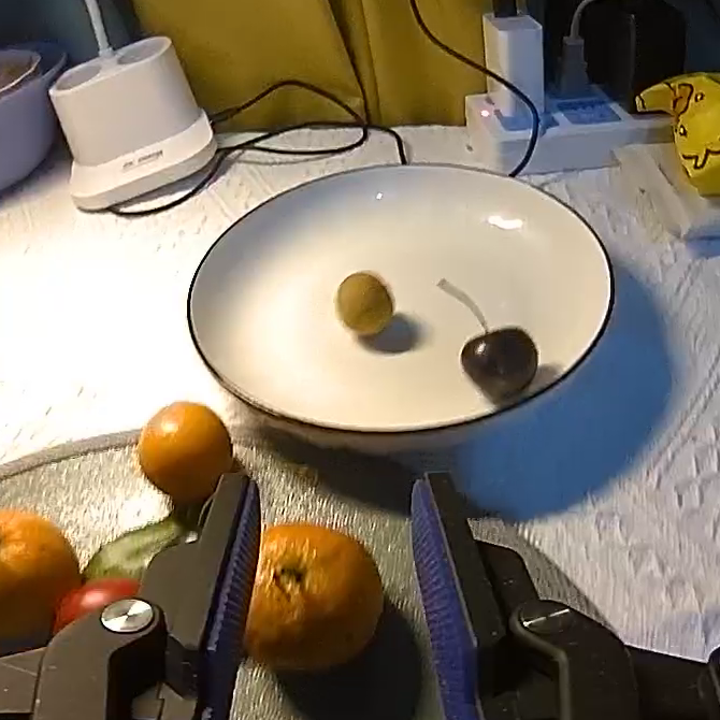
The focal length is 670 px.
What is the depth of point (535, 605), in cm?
8.1
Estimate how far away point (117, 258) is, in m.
0.36
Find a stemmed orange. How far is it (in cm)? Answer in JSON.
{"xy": [14, 570], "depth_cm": 17.2}
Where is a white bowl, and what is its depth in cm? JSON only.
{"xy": [281, 261], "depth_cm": 31.8}
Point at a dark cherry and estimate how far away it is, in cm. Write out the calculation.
Pixel: (498, 360)
Edges: (476, 385), (530, 335)
Span in the image = sqrt((530 - 476)^2 + (385 - 335)^2) = 74 px
Actual span ≈ 2.6 cm
Distance from the camera = focal length * actual span / span in the image = 670 * 2.6 / 74 = 23.5 cm
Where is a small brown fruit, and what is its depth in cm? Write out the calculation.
Pixel: (363, 301)
Edges: (342, 282), (387, 327)
Span in the image = sqrt((387 - 342)^2 + (327 - 282)^2) = 64 px
Actual span ≈ 2.7 cm
Distance from the camera = focal length * actual span / span in the image = 670 * 2.7 / 64 = 28.3 cm
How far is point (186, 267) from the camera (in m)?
0.34
